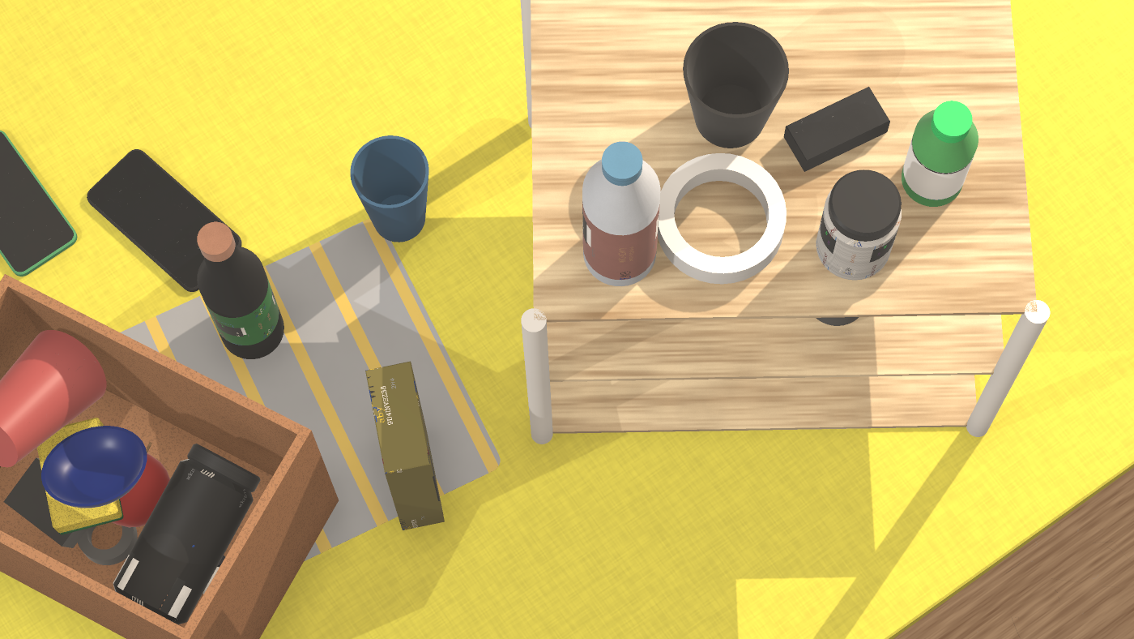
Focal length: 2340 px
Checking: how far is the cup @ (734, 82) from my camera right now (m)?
1.93
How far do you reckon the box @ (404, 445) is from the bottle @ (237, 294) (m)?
0.22
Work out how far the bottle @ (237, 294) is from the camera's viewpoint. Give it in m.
2.04
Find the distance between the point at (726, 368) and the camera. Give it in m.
2.01
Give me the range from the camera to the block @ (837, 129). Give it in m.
1.89
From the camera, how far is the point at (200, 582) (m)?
2.00
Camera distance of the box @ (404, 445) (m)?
1.96
